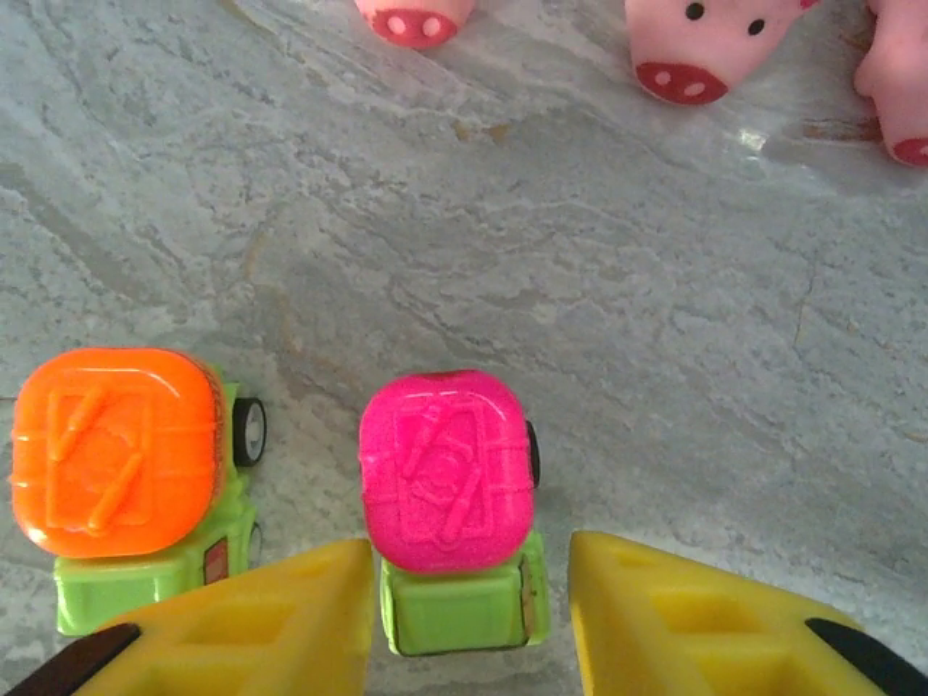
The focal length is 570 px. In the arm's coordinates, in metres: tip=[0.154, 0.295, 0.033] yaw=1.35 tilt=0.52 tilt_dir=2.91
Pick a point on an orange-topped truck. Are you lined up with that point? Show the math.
Orange-topped truck: at (116, 453)
Where the gripper would land: (472, 563)
Gap right in the image: about -0.048 m
Gap up in the image: about 0.020 m
Image right, in the arm's axes = (cos(yaw), sin(yaw)) = (cos(1.35), sin(1.35)) = (0.219, 0.976)
Image up, in the arm's axes = (-sin(yaw), cos(yaw)) = (-0.976, 0.219)
Move = gap right * image right + gap up * image up = -0.048 * (0.219, 0.976) + 0.020 * (-0.976, 0.219) = (-0.030, -0.042) m
Target = tip + move = (0.154, 0.295) + (-0.030, -0.042) = (0.124, 0.253) m
Distance to move = sqrt((-0.030)^2 + (-0.042)^2) = 0.052 m
Lined up (within 0.02 m)? 0.052 >= 0.02, so no
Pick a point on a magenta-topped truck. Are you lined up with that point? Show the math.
Magenta-topped truck: at (444, 486)
Where the gripper would land: (472, 563)
Gap right in the image: about -0.003 m
Gap up in the image: about 0.015 m
Image right, in the arm's axes = (cos(yaw), sin(yaw)) = (cos(1.35), sin(1.35)) = (0.219, 0.976)
Image up, in the arm's axes = (-sin(yaw), cos(yaw)) = (-0.976, 0.219)
Move = gap right * image right + gap up * image up = -0.003 * (0.219, 0.976) + 0.015 * (-0.976, 0.219) = (-0.015, 0.000) m
Target = tip + move = (0.154, 0.295) + (-0.015, 0.000) = (0.139, 0.295) m
Distance to move = sqrt((-0.015)^2 + 0.000^2) = 0.015 m
Lined up (within 0.02 m)? 0.015 < 0.02, so yes
